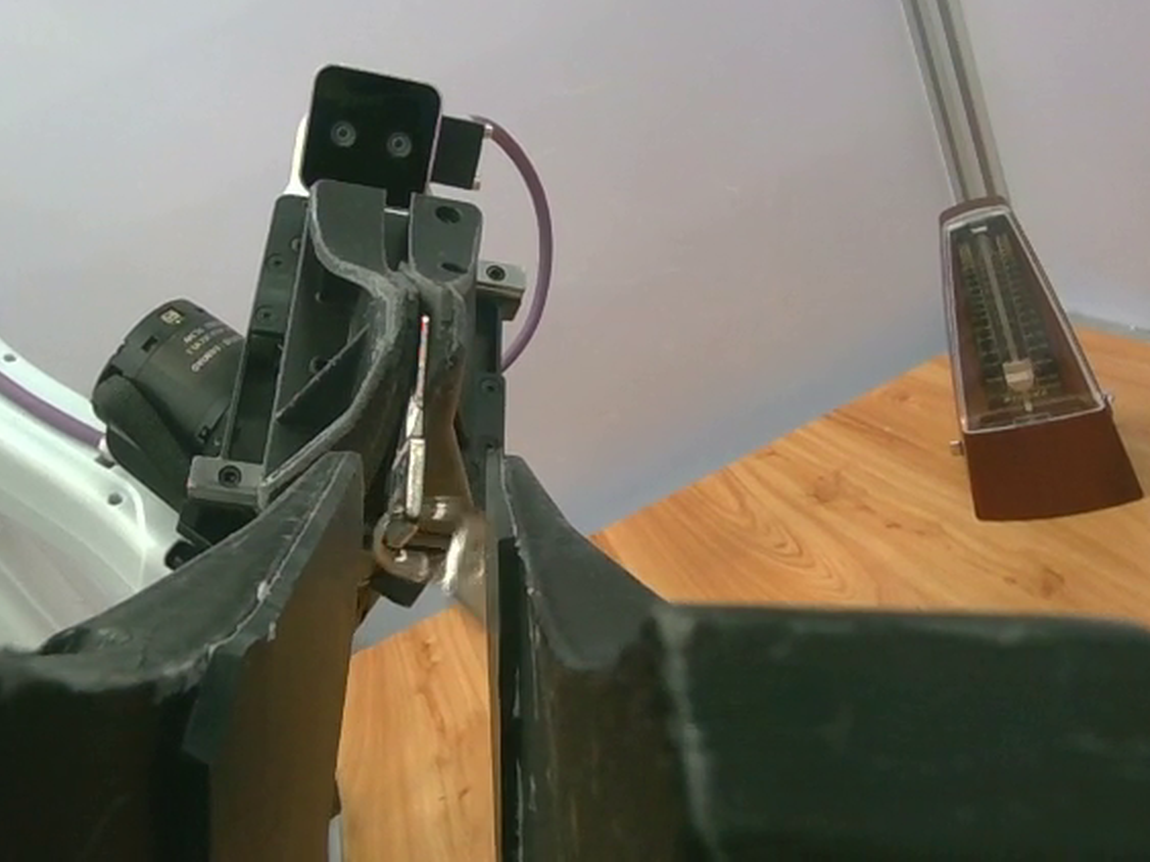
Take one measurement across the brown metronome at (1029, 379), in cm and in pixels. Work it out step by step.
Real span ≈ 20.8 cm
Endpoints: (988, 199), (1061, 515)
Span in the image = sqrt((1061 - 988)^2 + (515 - 199)^2) = 324 px
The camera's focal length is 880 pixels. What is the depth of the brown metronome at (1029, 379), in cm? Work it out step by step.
Distance = focal length * real span / span in the image = 880 * 20.8 / 324 = 56.5 cm
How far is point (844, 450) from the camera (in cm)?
72.9
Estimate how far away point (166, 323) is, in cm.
31.3
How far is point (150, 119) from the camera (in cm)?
69.1
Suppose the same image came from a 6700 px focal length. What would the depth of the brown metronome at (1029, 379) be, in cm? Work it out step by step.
Distance = focal length * real span / span in the image = 6700 * 20.8 / 324 = 430.1 cm
